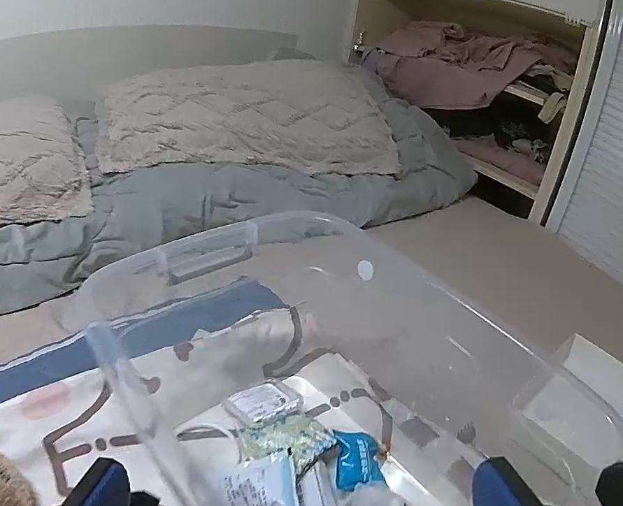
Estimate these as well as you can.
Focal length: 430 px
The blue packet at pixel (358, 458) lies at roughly 15.1 inches from the camera.
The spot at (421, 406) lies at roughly 16.7 inches from the camera.
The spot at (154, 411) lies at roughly 8.2 inches from the camera.
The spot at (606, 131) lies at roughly 34.4 inches from the camera.
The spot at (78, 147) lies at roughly 27.3 inches from the camera.
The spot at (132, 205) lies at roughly 26.5 inches from the camera.
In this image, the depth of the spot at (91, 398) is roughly 16.0 inches.
